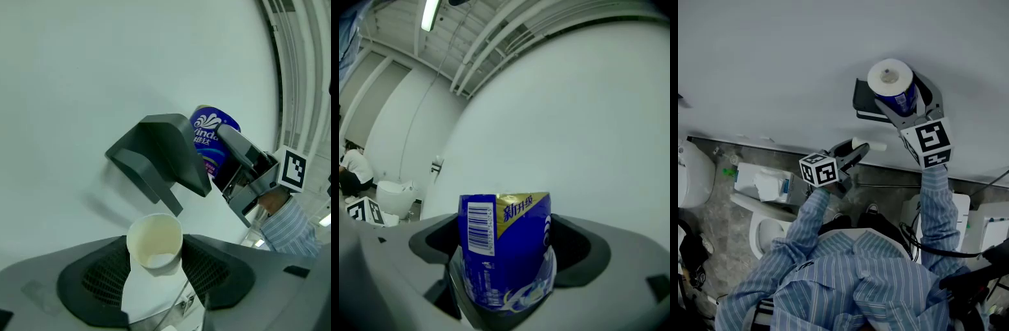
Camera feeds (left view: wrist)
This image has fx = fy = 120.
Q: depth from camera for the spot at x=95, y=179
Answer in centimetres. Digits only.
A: 18.1
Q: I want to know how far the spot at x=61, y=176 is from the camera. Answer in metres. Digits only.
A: 0.146
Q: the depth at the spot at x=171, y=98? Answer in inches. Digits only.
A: 9.0
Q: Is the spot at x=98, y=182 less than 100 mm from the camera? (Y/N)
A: N
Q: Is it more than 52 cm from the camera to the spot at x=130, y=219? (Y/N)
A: N
